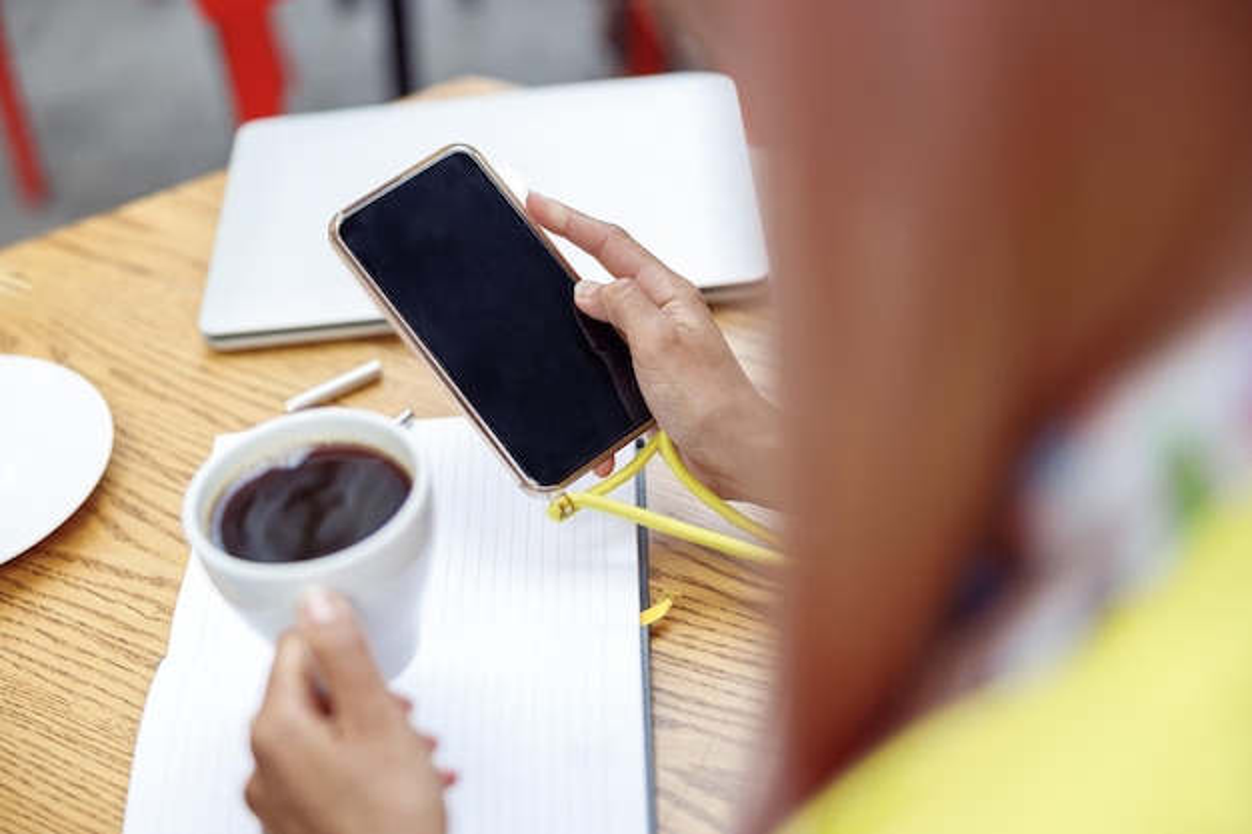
**Question:** How far apart, point to point, are the smartphone @ (x=495, y=315) and the yellow phone lanyard @ (x=669, y=523)? No need to be exact.
**Answer:** Approximately 0.12 m.

**Question:** Camera distance of the white pen @ (x=337, y=387)? No need to be exact.
**Answer:** Approximately 0.90 m.

**Question:** Would the yellow phone lanyard @ (x=669, y=523) be farther from the viewpoint than the white laptop @ (x=529, y=141)?
**Answer:** No.

**Question:** how far away is the white ceramic mug @ (x=343, y=571) from the camera in this shot
No need to be exact.
**Answer:** Approximately 0.66 m.

**Question:** how far away is point (x=621, y=113) from the camera in this shot
No need to be exact.
**Answer:** Approximately 1.01 m.

**Question:** I'd like to know which is nearer the camera: point (x=1219, y=613) or point (x=265, y=393).
**Answer:** Point (x=1219, y=613).

**Question:** How far is the smartphone @ (x=495, y=315) from me, looking through this camera? No need to be exact.
**Answer:** Approximately 0.82 m.

